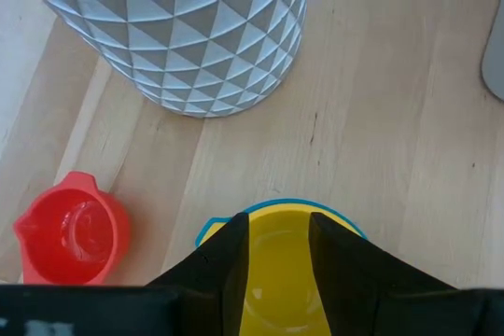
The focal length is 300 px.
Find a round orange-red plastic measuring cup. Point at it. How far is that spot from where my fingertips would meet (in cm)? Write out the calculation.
Where the fingertips would meet: pixel (278, 224), depth ~ 11.0 cm
Round orange-red plastic measuring cup: pixel (72, 228), depth ~ 19.7 cm
Forward = object depth - fingertip depth = 19.7 - 11.0 = 8.7 cm
Right of the fingertips ~ -12.7 cm
Down from the fingertips ~ 1.8 cm
Distance = sqrt(forward**2 + right**2 + down**2) = sqrt(8.7**2 + (-12.7)**2 + 1.8**2) = 15.5 cm
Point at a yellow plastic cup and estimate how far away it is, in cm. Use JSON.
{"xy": [283, 311], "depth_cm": 16.9}
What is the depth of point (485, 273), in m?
0.180
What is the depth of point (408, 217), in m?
0.191
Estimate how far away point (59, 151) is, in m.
0.219
